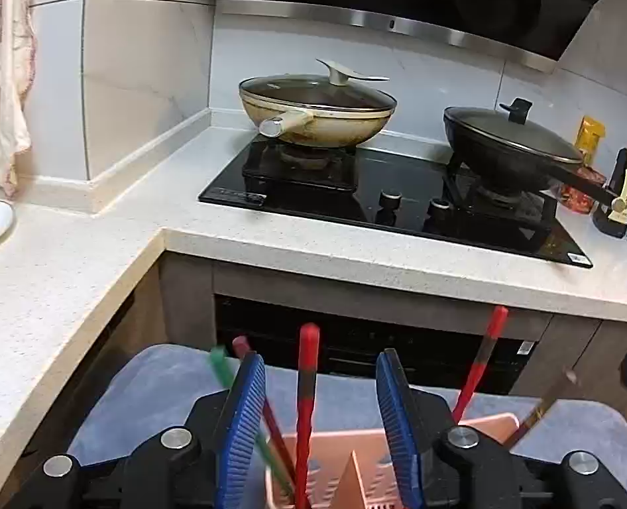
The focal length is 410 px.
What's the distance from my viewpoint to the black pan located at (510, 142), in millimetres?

The depth is 665 mm.

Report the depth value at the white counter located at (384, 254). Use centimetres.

62.3 cm, roughly.

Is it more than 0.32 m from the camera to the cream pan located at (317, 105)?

Yes.

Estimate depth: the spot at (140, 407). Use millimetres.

About 396 mm from the camera.

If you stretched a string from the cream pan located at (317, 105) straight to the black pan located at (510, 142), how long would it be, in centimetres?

Close to 35.7 cm.

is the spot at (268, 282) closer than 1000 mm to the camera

Yes.

